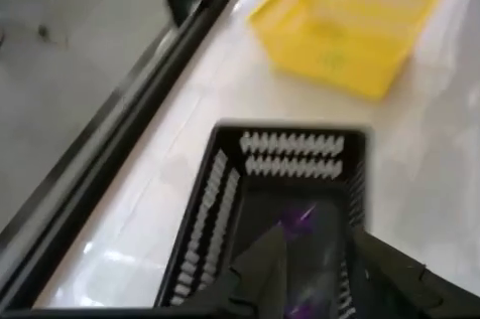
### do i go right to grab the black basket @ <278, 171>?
no

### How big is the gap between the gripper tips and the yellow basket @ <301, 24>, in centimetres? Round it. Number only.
32

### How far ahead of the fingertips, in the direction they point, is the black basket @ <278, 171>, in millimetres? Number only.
152

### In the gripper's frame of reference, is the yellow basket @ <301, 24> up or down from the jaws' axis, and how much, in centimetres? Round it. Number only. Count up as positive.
10

